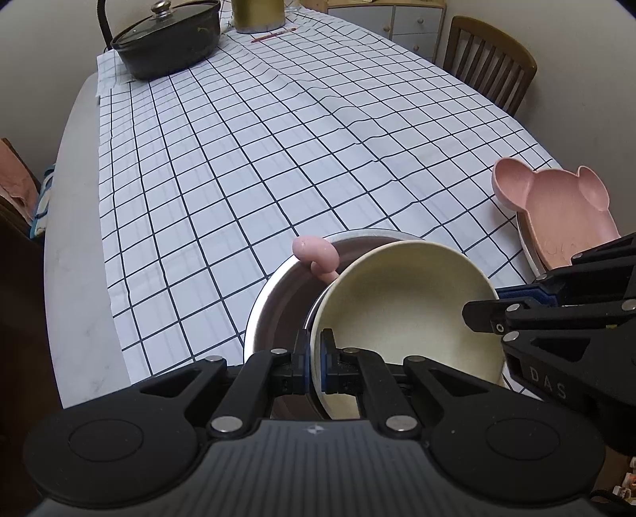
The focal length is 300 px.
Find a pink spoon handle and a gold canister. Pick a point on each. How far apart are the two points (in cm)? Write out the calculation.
Pink spoon handle: pixel (315, 250), depth ≈ 19.9 cm
Gold canister: pixel (258, 15), depth ≈ 55.2 cm
Offset in the image plane ≈ 65.4 cm
Depth offset = 55.2 - 19.9 = 35.3 cm
Total distance = sqrt(offset in the image plane^2 + depth offset^2) = sqrt(65.4^2 + 35.3^2) = 74.3 cm
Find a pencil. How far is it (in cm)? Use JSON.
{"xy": [274, 34], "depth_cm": 57.4}
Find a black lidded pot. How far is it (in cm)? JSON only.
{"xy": [167, 35], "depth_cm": 41.0}
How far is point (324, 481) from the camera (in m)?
0.043
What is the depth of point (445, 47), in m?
0.951
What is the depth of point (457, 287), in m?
0.172
